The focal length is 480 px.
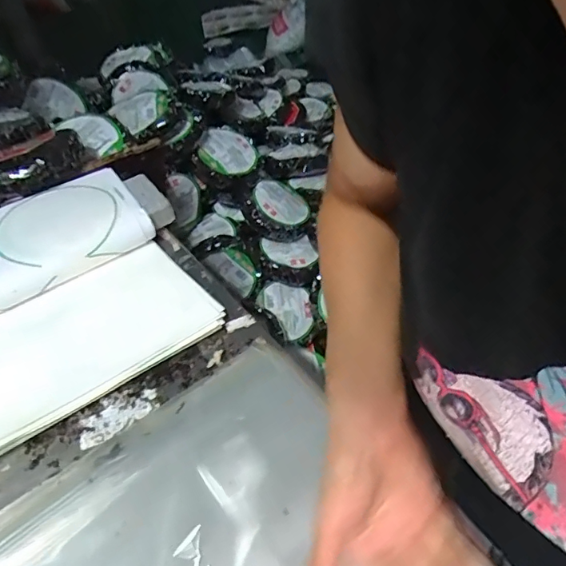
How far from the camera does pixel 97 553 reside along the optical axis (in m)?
0.40

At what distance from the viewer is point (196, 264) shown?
2.137 ft

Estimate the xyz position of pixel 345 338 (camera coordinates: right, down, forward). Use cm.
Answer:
(5.0, 4.4, 38.0)

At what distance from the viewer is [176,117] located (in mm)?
1113

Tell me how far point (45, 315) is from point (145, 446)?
0.27 meters

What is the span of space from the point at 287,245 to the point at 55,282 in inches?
25.26

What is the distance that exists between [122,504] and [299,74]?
2.24 m

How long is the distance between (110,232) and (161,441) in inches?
12.10

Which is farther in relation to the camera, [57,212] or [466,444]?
[57,212]

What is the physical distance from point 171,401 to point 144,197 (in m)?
0.32

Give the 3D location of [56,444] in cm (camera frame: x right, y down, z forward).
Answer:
(-22.7, 16.2, 48.1)

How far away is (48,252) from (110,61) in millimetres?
1002

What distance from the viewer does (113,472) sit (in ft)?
1.45

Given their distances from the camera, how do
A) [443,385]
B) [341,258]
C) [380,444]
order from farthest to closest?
[341,258]
[380,444]
[443,385]

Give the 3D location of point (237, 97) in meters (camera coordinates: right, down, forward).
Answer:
(-0.142, -0.584, 1.510)

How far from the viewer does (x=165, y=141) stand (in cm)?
107.1

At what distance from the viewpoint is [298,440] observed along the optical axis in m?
0.48

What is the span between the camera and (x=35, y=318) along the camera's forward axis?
0.62 meters

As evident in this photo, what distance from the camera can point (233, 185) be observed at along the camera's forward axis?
119.3cm

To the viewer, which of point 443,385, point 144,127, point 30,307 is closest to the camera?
point 443,385

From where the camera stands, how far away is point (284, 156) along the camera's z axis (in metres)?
1.41

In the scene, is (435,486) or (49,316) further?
(49,316)

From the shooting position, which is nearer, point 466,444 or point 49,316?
point 466,444
